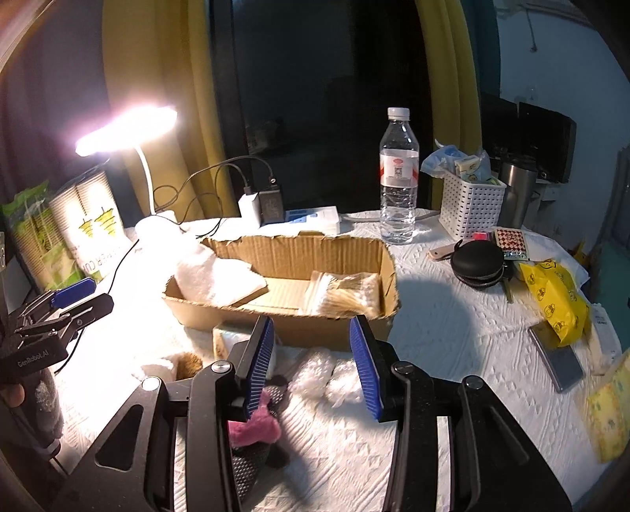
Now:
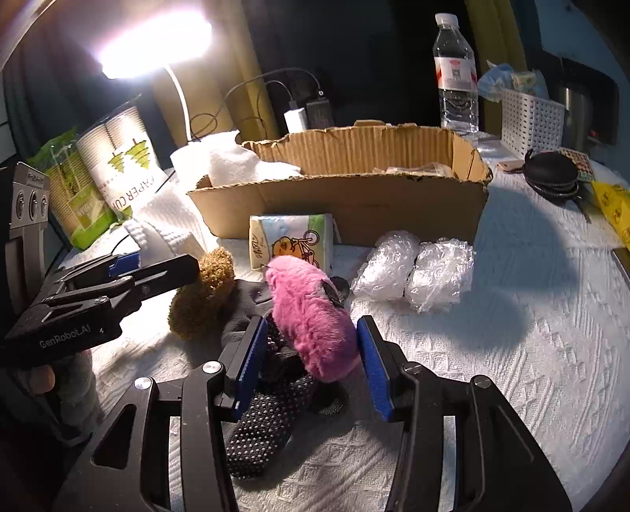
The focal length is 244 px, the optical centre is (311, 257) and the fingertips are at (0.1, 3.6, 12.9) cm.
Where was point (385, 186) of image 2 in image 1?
[311, 322]
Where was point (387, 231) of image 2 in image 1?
[315, 346]
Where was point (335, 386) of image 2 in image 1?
[278, 452]
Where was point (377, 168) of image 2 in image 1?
[315, 271]
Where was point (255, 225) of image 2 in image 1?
[217, 337]
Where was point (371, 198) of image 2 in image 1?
[302, 326]
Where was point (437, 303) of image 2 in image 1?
[346, 401]
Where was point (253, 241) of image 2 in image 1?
[217, 347]
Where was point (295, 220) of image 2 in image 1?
[247, 338]
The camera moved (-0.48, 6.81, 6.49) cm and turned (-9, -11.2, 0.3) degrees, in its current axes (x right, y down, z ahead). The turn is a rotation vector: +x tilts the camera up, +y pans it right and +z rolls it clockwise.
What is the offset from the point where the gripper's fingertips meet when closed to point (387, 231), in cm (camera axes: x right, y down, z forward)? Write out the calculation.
In image 1: (315, 346)
Lens distortion: too large to triangulate
Depth by eye ≈ 17.6 cm
Right of the camera ≈ 5.7 cm
Down from the camera ≈ -2.0 cm
Offset = (right, down, depth) - fingertips = (5.7, -2.0, 17.6) - (0.1, 3.6, 12.9) = (5.6, -5.6, 4.7) cm
Would closing now pinch that exact spot? no
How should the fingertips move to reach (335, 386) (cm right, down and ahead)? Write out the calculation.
In image 1: (278, 452)
Lens distortion: too large to triangulate
Depth by eye ≈ 11.7 cm
Right of the camera ≈ 1.3 cm
Down from the camera ≈ 6.9 cm
Offset = (right, down, depth) - fingertips = (1.3, 6.9, 11.7) - (0.1, 3.6, 12.9) = (1.2, 3.3, -1.2) cm
Would closing now pinch that exact spot? no
